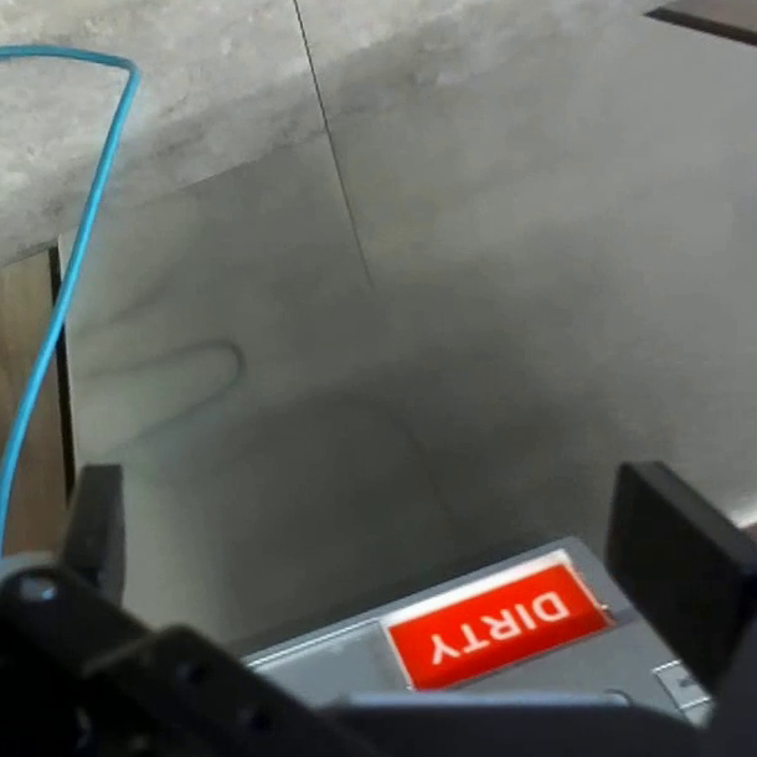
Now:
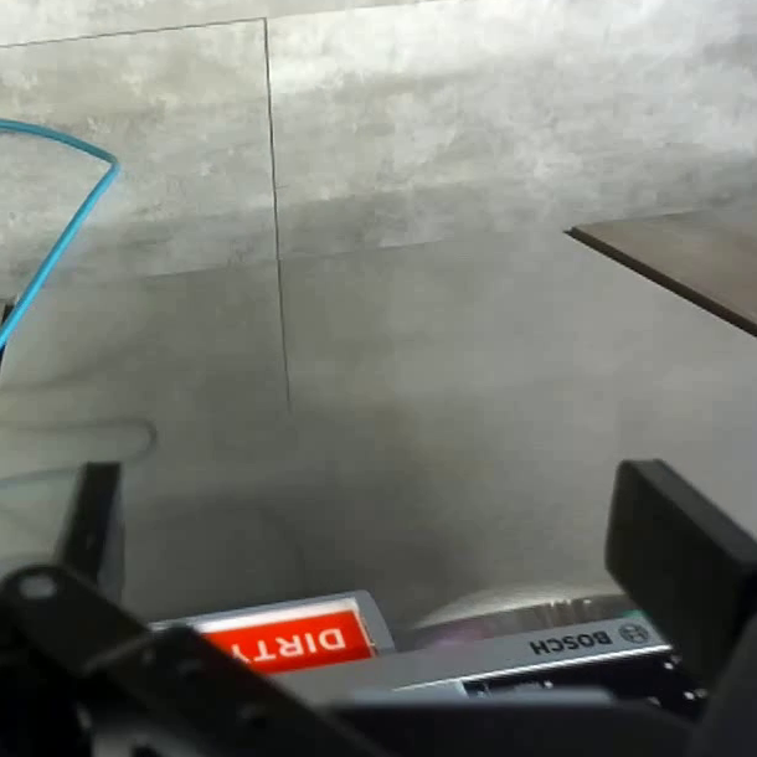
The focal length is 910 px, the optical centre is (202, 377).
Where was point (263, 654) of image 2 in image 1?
[472, 641]
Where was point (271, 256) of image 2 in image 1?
[318, 126]
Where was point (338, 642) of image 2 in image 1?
[558, 610]
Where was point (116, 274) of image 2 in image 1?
[155, 188]
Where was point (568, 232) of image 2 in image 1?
[651, 14]
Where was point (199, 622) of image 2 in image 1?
[390, 610]
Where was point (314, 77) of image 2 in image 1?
out of view
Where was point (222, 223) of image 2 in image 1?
[259, 103]
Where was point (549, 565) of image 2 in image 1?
out of view
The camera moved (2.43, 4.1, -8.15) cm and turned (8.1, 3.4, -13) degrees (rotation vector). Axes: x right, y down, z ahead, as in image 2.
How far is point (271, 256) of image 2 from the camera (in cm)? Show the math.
Same point in image 1: (318, 126)
Lens distortion: small
Corrected for the turn = (318, 126) rotated by (-8.1, -3.4, 13) degrees = (299, 285)
Disparity in y = 285 - 256 = 29 px
Pixels from centre = 285 - 377 = -92 px
Depth = (focal length * move down - pixels from centre * move ahead) / disparity = (910 * 4.1 - (-92) * (-8.15)) / 29 = (3731 - 749.8) / 29 = 2981.2 / 29 = 102.8 cm
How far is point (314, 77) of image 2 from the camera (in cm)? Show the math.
Same point in image 1: out of view, so can't triangulate
Depth: about 95.6 cm
